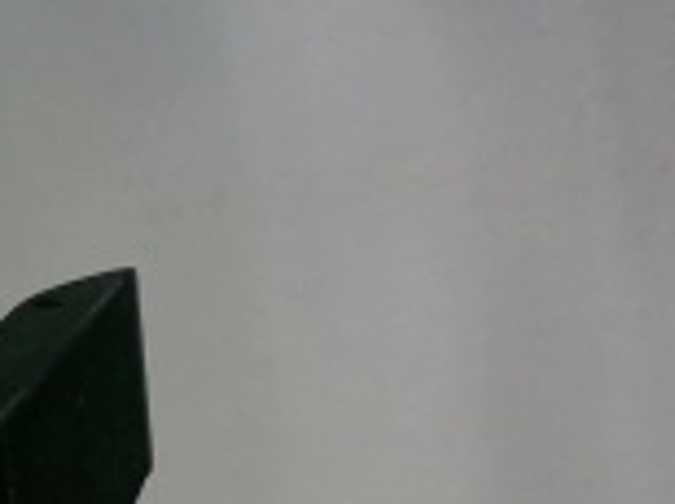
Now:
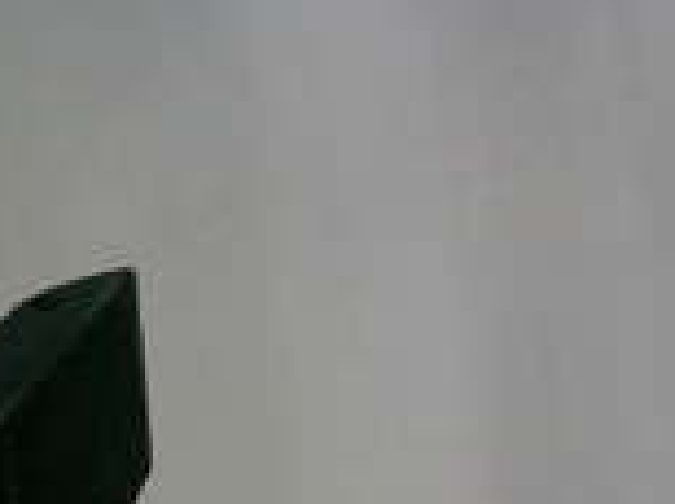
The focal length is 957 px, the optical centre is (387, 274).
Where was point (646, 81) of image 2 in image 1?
[620, 84]
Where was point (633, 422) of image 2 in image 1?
[608, 411]
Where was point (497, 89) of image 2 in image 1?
[478, 91]
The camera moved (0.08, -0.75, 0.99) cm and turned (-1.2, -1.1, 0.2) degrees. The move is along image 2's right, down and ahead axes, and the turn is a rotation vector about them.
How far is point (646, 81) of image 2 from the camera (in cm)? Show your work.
In image 1: (620, 84)
Lens distortion: small
With the camera's turn undone = (620, 84) rotated by (1.2, 1.1, -0.2) degrees = (640, 61)
Parallax in y = 61 - 81 = -20 px
Pixels from centre = 61 - 274 = -213 px
Depth = (focal length * move down - pixels from centre * move ahead) / parallax = (957 * (-0.75) - (-213) * 0.99) / (-20) = (-717.75 - (-210.87)) / (-20) = -506.88 / (-20) = 25.3 cm
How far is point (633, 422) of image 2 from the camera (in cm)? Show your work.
In image 1: (608, 411)
Lens distortion: small
With the camera's turn undone = (608, 411) rotated by (1.2, 1.1, -0.2) degrees = (627, 390)
Parallax in y = 390 - 422 = -32 px
Pixels from centre = 390 - 274 = 116 px
Depth = (focal length * move down - pixels from centre * move ahead) / parallax = (957 * (-0.75) - 116 * 0.99) / (-32) = (-717.75 - 114.84) / (-32) = -832.59 / (-32) = 26.0 cm
